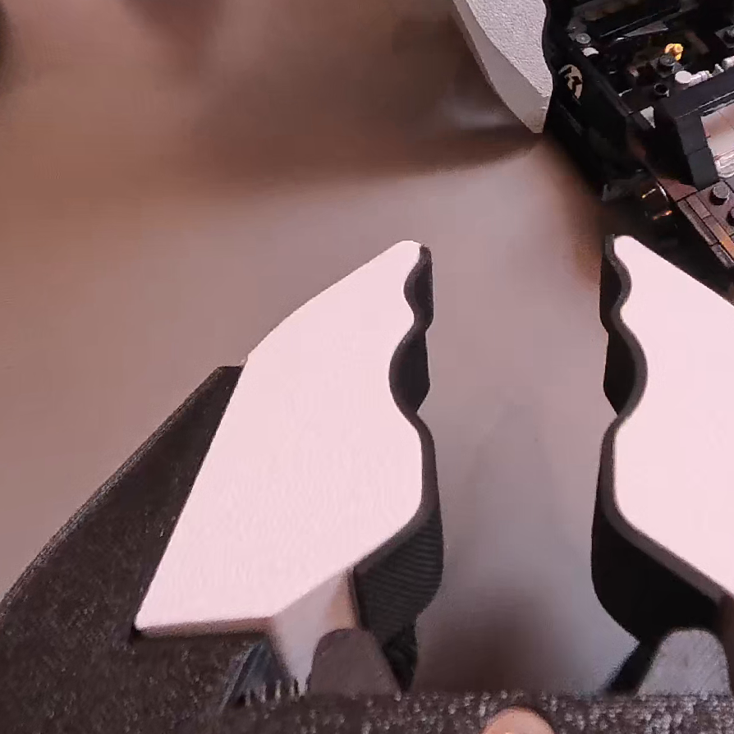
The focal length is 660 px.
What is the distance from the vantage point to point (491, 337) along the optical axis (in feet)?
0.626

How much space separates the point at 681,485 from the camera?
0.071 meters

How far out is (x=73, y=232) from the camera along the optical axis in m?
0.240

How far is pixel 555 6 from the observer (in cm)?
19.8

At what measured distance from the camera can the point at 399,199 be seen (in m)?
0.216

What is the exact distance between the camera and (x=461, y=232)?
8.12 inches

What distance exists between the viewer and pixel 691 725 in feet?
0.164
